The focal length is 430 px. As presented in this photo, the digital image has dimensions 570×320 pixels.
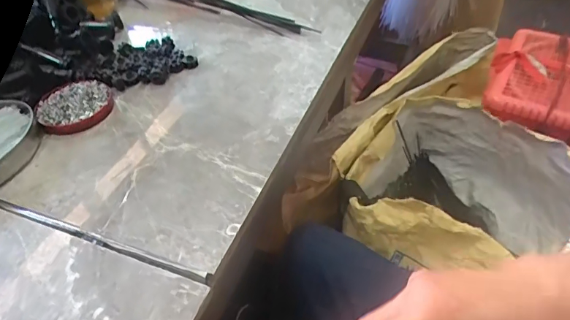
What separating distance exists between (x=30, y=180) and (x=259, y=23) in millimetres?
337

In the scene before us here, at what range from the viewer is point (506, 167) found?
2.276 feet

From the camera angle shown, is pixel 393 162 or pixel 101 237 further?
pixel 393 162

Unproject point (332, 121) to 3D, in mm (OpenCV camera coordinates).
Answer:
(72, -59, 652)

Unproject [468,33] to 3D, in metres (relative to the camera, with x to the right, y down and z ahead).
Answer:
(0.310, -0.213, 0.722)

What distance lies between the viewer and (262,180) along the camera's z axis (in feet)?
1.293

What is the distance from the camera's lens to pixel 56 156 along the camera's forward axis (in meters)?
0.434

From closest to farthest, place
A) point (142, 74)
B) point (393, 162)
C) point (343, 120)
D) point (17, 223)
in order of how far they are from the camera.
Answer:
point (17, 223)
point (142, 74)
point (343, 120)
point (393, 162)

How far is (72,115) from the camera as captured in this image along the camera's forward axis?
464 millimetres

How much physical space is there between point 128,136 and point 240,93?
0.425 ft

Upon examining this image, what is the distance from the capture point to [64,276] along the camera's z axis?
1.101 ft

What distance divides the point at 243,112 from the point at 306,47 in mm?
147

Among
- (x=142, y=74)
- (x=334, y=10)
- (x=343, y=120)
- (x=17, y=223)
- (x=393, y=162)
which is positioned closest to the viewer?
(x=17, y=223)

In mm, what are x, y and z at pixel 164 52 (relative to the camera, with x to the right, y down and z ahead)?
(-151, -135, 534)

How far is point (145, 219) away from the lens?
0.372 meters

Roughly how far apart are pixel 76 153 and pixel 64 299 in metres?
0.168

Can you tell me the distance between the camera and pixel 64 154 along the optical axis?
43.7cm

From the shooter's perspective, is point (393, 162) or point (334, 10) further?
point (393, 162)

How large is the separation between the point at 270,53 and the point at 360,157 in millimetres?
198

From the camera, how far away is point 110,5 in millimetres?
634

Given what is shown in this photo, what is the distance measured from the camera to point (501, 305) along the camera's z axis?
0.236 m

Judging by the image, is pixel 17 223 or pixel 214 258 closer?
pixel 214 258

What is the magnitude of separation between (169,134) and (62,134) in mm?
118
